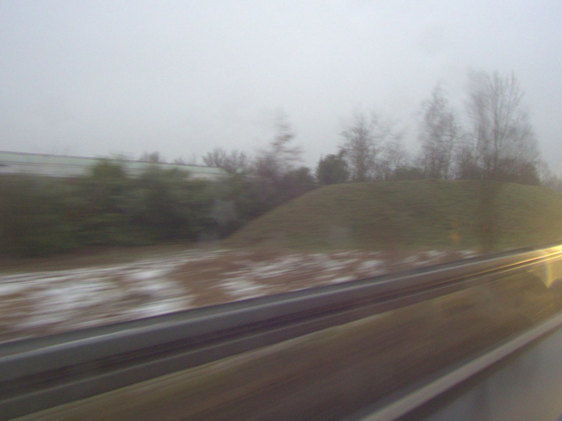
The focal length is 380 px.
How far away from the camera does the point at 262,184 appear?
30847 mm

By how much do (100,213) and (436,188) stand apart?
20458 mm

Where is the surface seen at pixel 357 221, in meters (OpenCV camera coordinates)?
(4.58, 0.66, 22.54)

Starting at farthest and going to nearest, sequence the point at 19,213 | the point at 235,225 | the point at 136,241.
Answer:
the point at 235,225 → the point at 136,241 → the point at 19,213

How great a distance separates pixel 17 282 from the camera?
12728 mm

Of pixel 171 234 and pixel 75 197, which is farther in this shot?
pixel 171 234

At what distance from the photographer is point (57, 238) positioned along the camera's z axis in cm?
1810

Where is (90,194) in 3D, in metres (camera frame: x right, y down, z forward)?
(-10.78, -0.86, 21.83)

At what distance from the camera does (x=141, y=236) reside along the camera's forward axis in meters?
21.5

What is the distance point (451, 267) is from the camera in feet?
40.2

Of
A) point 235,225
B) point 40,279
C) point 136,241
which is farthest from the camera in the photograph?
point 235,225

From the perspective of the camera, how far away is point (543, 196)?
27.1m

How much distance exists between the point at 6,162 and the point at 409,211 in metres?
45.9

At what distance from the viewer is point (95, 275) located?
1315 cm

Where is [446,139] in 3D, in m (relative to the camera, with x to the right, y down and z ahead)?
(18.33, -7.60, 41.42)

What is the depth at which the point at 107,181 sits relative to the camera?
20770mm

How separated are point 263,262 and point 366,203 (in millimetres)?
11369

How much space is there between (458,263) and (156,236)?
16.2 meters

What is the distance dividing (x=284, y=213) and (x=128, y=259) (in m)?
9.65

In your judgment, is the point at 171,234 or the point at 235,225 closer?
the point at 171,234

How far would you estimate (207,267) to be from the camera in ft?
45.8

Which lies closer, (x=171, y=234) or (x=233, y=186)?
(x=171, y=234)

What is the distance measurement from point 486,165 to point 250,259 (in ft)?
29.5
